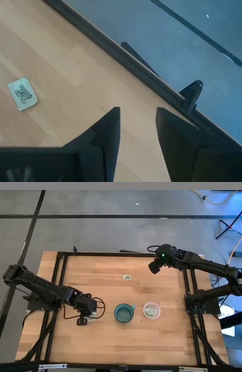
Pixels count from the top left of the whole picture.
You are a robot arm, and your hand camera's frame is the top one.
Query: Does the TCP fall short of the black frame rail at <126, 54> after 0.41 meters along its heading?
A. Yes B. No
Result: B
